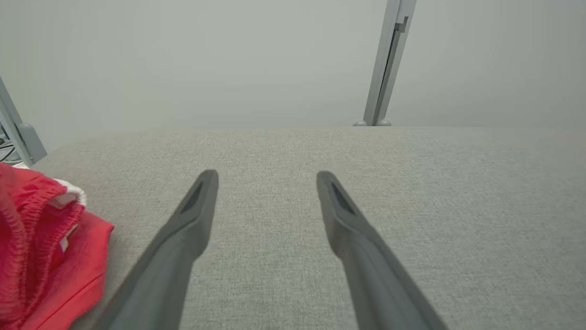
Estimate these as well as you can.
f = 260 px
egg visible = N
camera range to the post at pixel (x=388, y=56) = 65.4 centimetres
